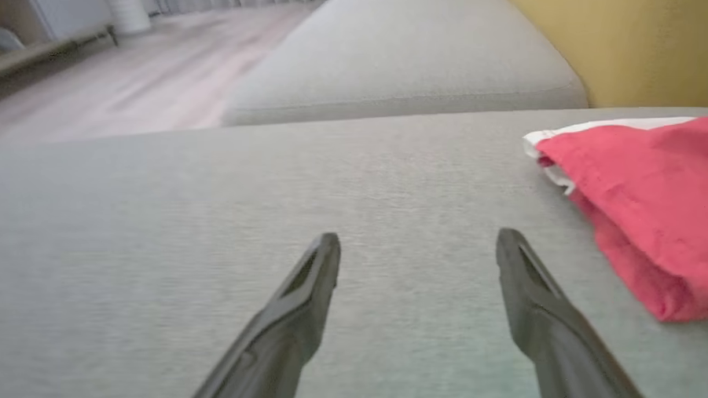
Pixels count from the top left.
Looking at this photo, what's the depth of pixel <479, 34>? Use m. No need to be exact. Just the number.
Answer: 0.66
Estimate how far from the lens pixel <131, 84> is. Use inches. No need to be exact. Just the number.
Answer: 82
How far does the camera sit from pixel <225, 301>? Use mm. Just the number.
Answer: 211
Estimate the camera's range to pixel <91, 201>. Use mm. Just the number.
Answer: 324
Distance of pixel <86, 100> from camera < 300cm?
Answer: Yes.
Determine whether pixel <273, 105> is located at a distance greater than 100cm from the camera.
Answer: No.
